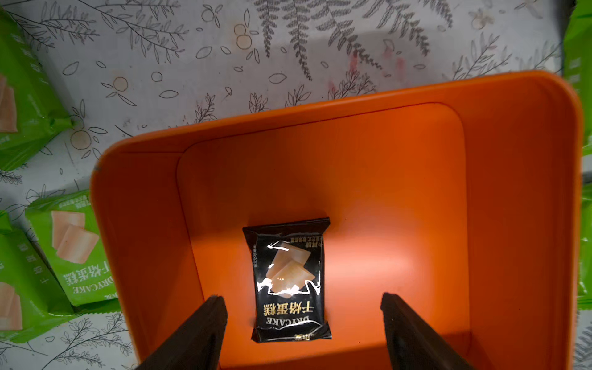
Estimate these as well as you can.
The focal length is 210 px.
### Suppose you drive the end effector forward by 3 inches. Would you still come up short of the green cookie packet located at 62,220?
no

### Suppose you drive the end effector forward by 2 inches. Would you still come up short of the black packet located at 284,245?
no

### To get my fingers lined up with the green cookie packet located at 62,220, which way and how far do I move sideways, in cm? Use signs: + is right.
-14

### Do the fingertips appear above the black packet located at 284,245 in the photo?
no

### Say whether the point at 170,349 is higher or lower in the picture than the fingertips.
lower

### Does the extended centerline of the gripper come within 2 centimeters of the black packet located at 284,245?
yes

